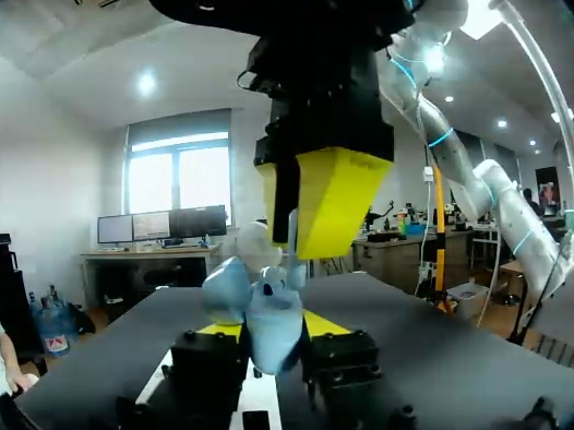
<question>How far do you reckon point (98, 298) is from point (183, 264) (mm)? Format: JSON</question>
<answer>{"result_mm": 1463}</answer>
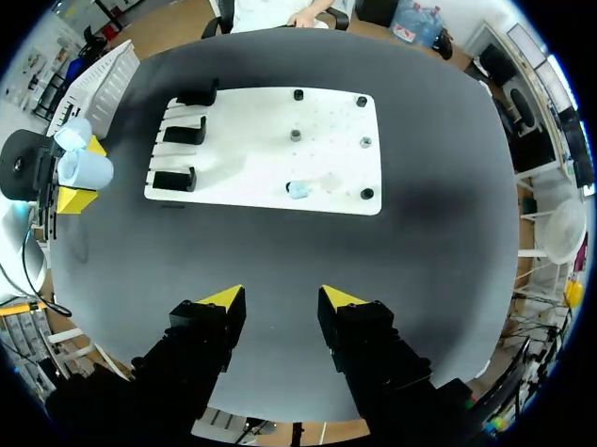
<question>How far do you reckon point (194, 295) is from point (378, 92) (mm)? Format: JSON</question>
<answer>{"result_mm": 365}</answer>
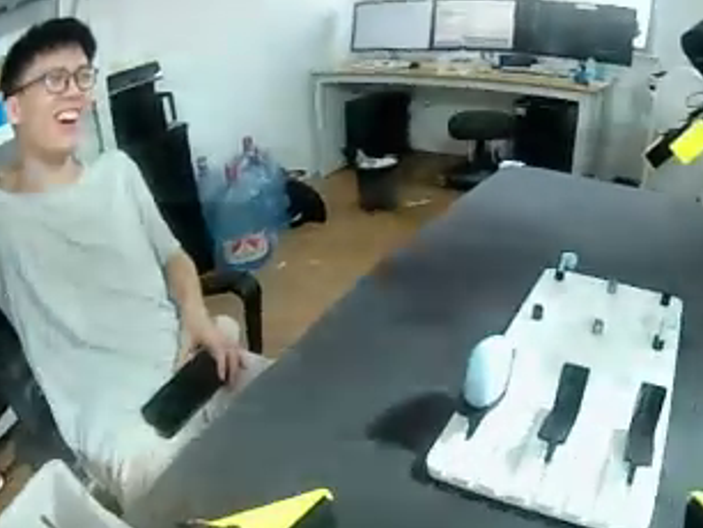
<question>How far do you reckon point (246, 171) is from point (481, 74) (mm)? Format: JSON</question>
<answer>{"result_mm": 1207}</answer>
